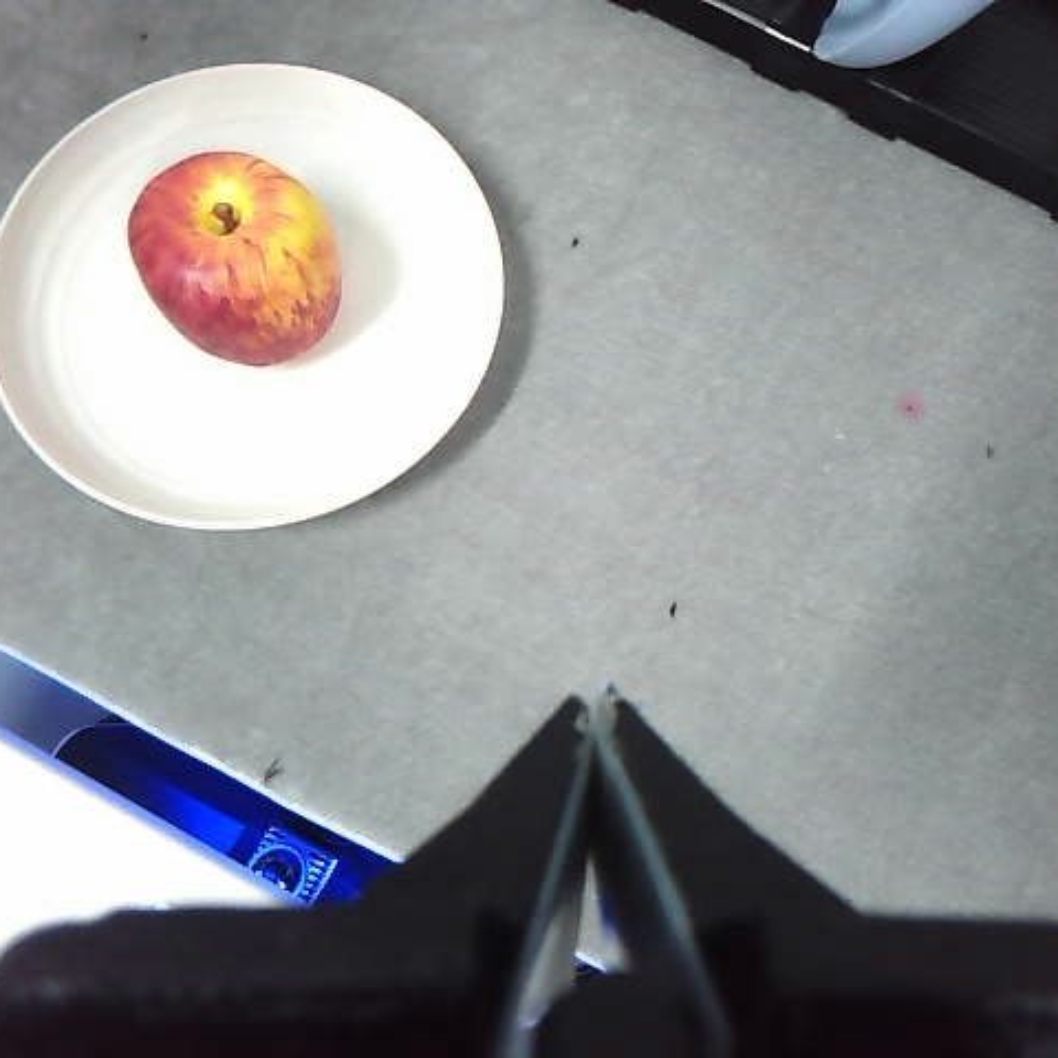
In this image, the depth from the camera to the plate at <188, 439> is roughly 398 mm.
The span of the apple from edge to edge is 68 mm.
